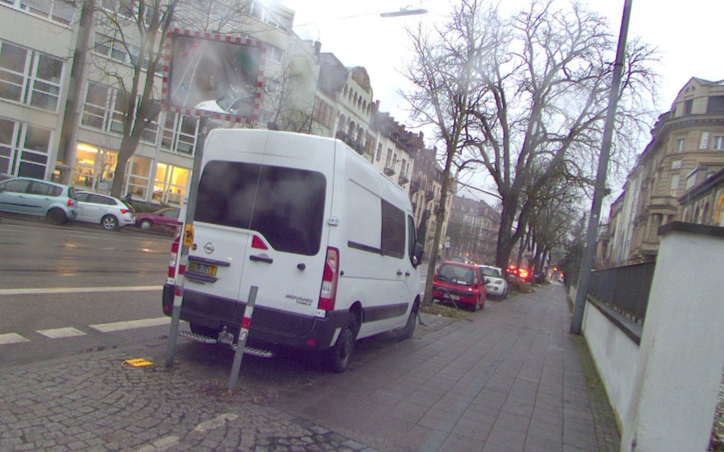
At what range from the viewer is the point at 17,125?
27946mm

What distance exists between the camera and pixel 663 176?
2070 inches

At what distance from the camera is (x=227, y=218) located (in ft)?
18.7

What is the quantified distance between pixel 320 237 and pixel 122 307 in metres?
3.77

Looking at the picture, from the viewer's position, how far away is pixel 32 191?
19.9 m

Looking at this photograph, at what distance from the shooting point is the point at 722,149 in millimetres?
48767

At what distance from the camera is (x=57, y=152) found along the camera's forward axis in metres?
29.4

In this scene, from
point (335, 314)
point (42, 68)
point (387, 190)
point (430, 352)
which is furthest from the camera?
point (42, 68)

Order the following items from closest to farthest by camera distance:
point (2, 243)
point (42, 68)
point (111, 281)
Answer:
1. point (111, 281)
2. point (2, 243)
3. point (42, 68)

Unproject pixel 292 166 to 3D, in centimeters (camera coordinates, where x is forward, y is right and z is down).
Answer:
(585, -74, -60)

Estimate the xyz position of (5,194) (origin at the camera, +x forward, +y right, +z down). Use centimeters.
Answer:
(1947, -1308, -111)

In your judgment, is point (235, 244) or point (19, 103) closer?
point (235, 244)

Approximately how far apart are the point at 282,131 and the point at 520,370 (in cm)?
508

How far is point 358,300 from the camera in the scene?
637 centimetres

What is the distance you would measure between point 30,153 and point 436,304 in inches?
924

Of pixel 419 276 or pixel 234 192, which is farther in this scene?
pixel 419 276

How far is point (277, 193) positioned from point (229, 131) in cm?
108

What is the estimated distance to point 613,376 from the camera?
24.4 ft

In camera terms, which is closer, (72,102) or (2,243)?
(2,243)

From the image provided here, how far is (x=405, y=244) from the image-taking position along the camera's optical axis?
8.41 meters

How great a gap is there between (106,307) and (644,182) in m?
69.1

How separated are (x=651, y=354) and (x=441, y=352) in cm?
450

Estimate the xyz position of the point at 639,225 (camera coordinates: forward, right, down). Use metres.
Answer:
(64.98, 30.37, -0.02)
